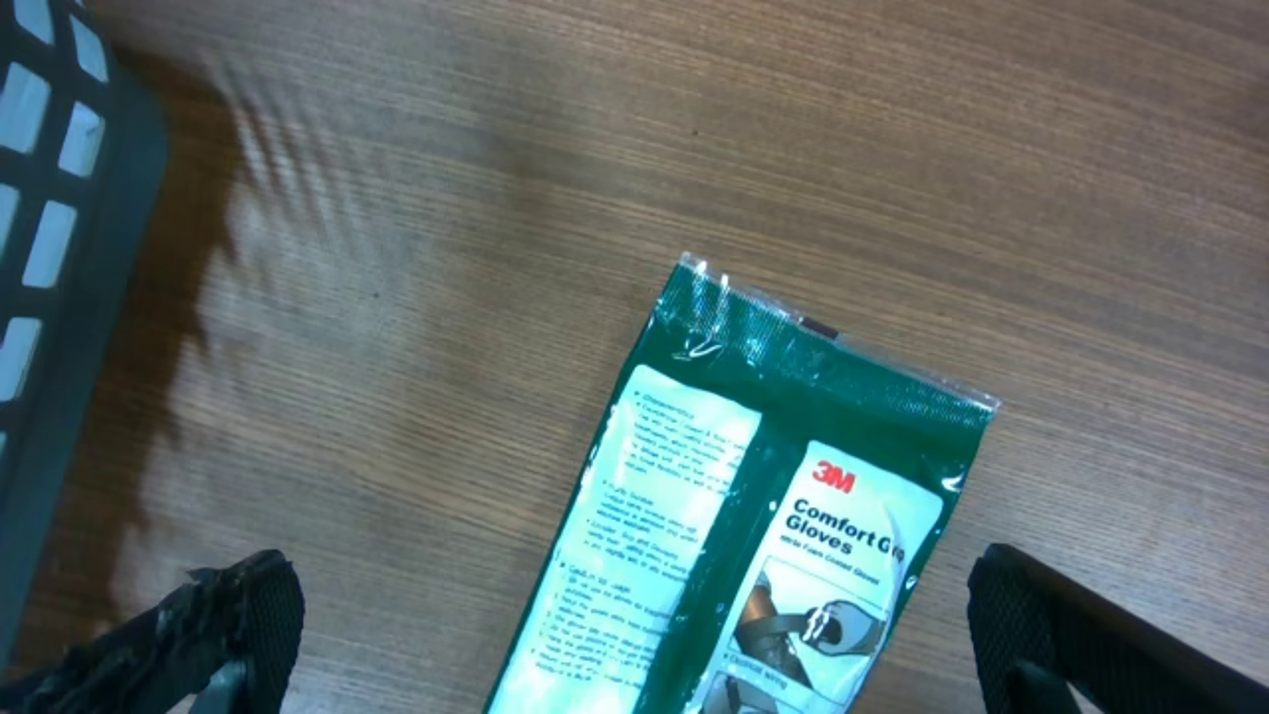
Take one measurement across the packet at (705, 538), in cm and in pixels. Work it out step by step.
Real size ≈ 13.2 cm
Edges: (579, 479), (893, 627)
Apparent size = √((893 − 579)² + (627 − 479)²) = 347 px
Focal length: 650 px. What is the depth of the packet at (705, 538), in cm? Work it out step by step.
Depth = focal length × real size / apparent size = 650 × 13.2 / 347 = 24.7 cm
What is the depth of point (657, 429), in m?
0.241
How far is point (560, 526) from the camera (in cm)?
24.0
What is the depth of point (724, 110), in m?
0.261
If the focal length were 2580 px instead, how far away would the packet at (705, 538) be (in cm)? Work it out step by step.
Depth = focal length × real size / apparent size = 2580 × 13.2 / 347 = 98.1 cm
